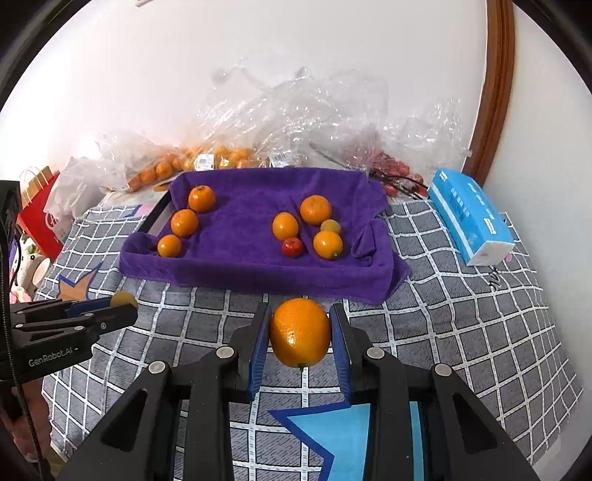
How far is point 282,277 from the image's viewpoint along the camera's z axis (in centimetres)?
22.4

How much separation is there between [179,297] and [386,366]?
24.0 cm

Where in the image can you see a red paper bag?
(39, 214)

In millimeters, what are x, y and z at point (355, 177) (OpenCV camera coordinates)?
(88, -119, 343)

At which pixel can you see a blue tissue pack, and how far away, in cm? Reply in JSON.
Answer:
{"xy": [470, 214], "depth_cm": 24.0}

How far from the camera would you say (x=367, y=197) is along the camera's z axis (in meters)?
0.306

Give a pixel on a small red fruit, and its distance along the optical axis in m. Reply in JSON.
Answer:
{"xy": [292, 247], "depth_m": 0.262}

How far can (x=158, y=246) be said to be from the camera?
0.254m

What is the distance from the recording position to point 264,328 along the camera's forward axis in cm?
9.7

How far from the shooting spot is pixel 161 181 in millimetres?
428

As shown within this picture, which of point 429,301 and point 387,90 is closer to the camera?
point 429,301

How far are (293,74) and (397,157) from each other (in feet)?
0.896

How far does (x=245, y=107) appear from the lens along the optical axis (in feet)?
1.221

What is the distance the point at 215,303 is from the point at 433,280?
25.1 cm

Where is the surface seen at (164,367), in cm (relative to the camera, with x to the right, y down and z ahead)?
(-4.8, 4.1, 6.3)

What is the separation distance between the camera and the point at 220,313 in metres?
0.225

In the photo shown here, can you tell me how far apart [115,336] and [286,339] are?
237mm

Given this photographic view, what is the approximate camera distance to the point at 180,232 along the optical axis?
282mm

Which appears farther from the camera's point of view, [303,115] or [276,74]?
[276,74]

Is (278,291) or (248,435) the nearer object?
(248,435)
